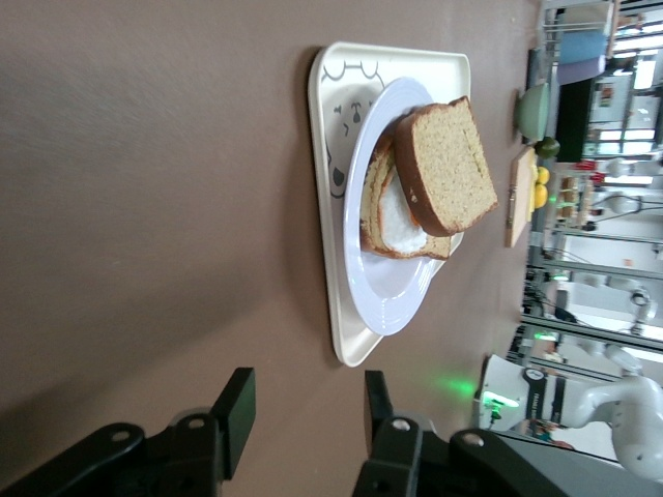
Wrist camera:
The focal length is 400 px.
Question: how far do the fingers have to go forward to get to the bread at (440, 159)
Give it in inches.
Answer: Approximately 7.2 inches.

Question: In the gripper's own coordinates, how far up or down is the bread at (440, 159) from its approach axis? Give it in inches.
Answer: Move 4.9 inches up.

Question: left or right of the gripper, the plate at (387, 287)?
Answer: Right.

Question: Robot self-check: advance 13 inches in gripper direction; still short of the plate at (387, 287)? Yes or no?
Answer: no

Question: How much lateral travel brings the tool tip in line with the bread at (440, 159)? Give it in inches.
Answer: From here, 3.9 inches right.

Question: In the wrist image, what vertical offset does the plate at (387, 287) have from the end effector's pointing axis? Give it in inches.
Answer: Roughly 0.4 inches up.

